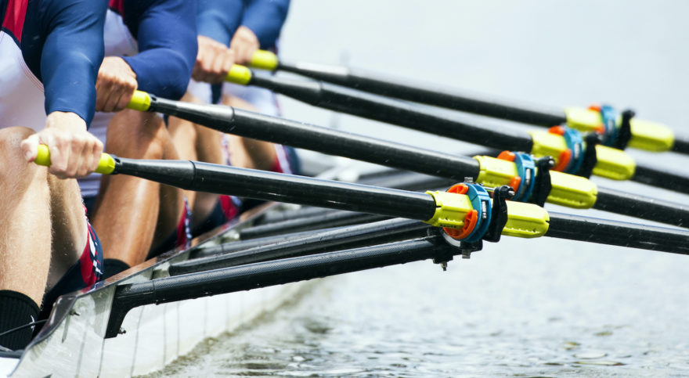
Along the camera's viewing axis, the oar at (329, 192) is one hundred ninety-six centimetres out.
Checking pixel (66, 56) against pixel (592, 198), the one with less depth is pixel (66, 56).
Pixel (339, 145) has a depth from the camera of two hundred thirty-two centimetres.
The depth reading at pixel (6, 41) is two hundred fourteen centimetres.
